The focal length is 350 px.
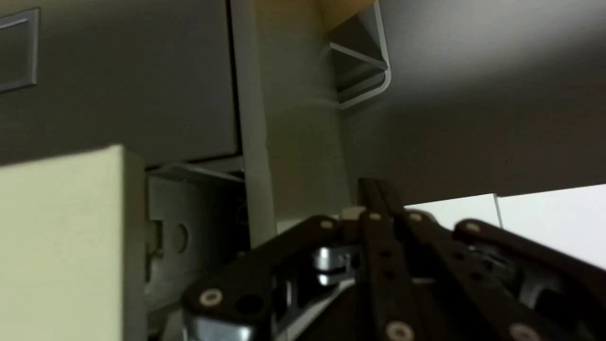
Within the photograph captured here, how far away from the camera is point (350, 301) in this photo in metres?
0.088

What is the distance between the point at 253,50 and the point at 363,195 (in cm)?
10.9

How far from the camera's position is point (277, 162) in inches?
7.99

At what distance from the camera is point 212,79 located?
0.203m

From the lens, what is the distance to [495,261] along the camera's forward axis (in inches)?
4.46

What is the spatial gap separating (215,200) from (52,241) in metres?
0.083

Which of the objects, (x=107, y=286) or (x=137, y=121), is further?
(x=137, y=121)

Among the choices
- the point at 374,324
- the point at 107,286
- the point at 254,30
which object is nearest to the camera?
the point at 374,324

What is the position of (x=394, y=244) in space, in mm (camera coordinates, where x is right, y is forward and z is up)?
(26, 103, -22)

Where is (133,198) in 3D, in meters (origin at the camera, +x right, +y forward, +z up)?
(-0.053, 0.106, -0.008)

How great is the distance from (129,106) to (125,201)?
135mm

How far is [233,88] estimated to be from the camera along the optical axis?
7.95 inches

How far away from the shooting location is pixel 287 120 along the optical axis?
23.2 centimetres

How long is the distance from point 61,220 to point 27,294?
0.023 metres

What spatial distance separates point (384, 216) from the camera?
0.129 meters

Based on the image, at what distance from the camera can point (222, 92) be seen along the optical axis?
201mm

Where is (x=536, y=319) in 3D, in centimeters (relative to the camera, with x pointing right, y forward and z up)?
(4.8, 7.3, -3.1)

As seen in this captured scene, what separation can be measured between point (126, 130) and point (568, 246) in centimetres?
62.0

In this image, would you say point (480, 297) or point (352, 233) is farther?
point (352, 233)

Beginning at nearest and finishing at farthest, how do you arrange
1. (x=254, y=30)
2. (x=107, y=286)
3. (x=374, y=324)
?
(x=374, y=324)
(x=107, y=286)
(x=254, y=30)

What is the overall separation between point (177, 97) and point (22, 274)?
12.9 cm

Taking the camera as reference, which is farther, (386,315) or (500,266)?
(500,266)

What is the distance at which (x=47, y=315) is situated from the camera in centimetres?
9.9
